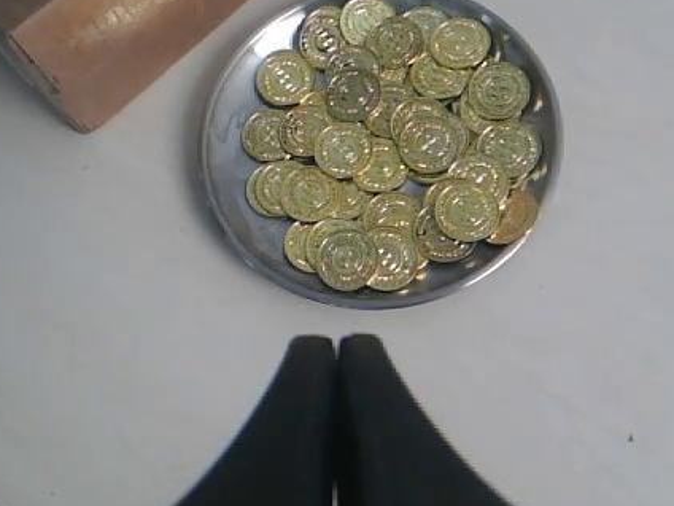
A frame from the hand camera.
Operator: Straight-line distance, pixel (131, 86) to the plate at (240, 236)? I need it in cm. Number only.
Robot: 12.2
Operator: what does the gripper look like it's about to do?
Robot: Probably pick up a coin
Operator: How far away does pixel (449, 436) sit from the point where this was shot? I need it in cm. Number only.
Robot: 39.4
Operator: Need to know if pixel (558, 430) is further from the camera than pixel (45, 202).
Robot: No.
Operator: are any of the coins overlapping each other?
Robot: Yes, many of them are piled on top of one another.
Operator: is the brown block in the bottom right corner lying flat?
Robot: The brown block is actually in the top left corner, not the bottom right.
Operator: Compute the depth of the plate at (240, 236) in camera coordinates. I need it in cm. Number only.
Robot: 43.0
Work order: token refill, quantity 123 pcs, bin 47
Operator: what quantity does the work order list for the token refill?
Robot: 123 pcs
